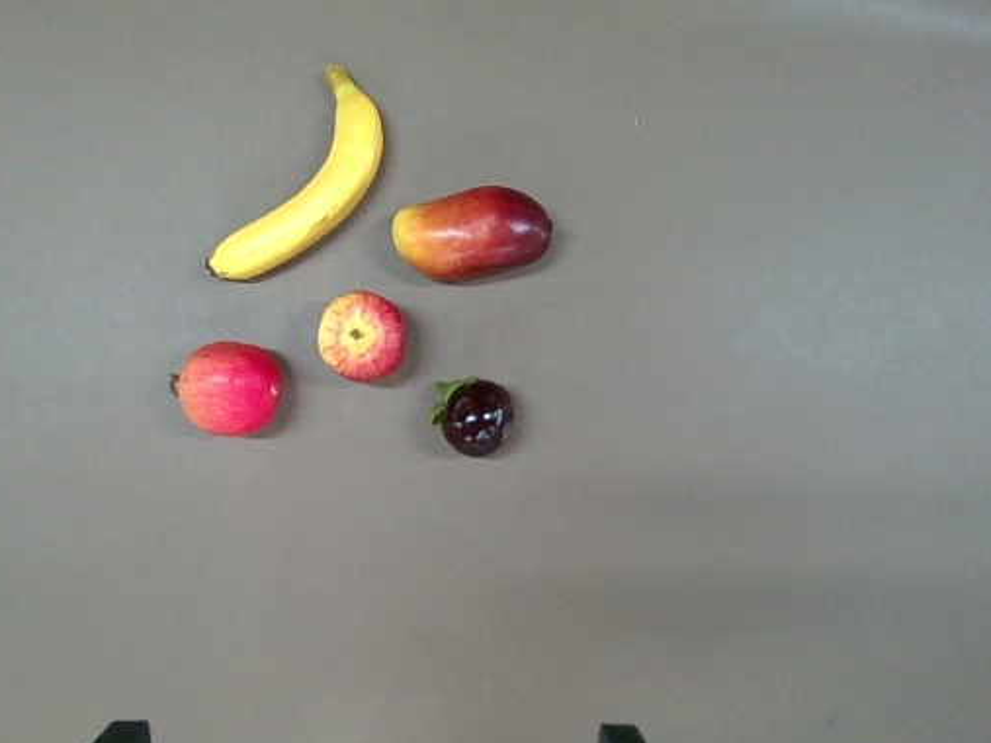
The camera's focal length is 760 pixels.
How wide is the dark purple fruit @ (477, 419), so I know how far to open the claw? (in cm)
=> Roughly 5 cm.
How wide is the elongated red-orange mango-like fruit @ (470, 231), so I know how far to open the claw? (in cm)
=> Roughly 6 cm.
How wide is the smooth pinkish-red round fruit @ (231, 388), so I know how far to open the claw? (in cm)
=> Roughly 9 cm.
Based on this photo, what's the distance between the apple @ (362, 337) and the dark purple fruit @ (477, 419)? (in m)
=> Roughly 0.11 m.
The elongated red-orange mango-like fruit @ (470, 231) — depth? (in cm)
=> Roughly 56 cm.
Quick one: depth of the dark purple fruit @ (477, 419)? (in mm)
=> Roughly 584 mm.
